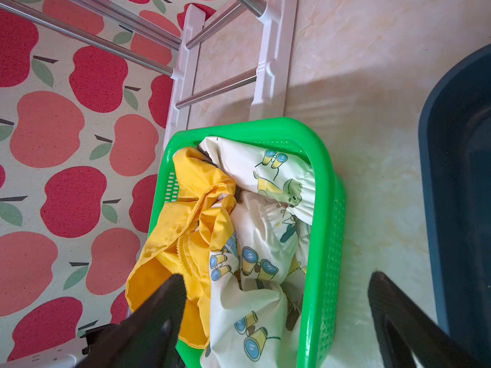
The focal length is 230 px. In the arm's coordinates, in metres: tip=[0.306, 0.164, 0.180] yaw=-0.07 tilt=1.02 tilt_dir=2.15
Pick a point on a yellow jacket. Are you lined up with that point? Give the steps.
Yellow jacket: pixel (191, 239)
Where the gripper would land, going straight down: (405, 255)
Error right in the picture ~ -0.191 m
Error up in the picture ~ 0.009 m
Picture right, in the arm's axes = (cos(yaw), sin(yaw)) = (cos(-0.07), sin(-0.07)) = (0.998, -0.070)
Picture up, in the arm's axes = (-sin(yaw), cos(yaw)) = (0.070, 0.998)
Move = error right * picture right + error up * picture up = -0.191 * (0.998, -0.070) + 0.009 * (0.070, 0.998) = (-0.190, 0.022) m
Target = tip + move = (0.306, 0.164) + (-0.190, 0.022) = (0.116, 0.186) m
Distance to move = sqrt((-0.190)**2 + 0.022**2) = 0.191 m
Lined up (within 0.02 m)? 0.191 >= 0.02, so no
